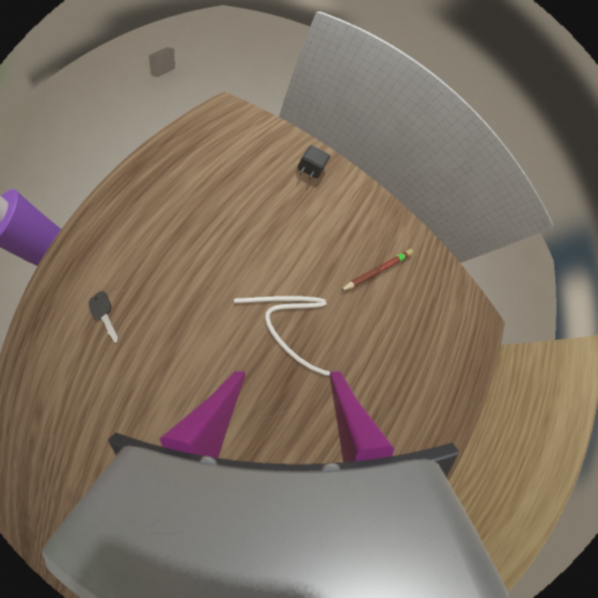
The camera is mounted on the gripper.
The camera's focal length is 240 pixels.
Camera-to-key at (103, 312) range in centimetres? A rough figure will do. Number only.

19

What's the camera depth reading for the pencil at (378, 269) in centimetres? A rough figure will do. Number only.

28

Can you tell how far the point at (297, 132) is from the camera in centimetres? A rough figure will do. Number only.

29

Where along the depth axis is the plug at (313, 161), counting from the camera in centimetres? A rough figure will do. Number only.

26

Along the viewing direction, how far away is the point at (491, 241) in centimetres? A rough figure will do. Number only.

50

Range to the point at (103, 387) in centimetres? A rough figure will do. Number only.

17

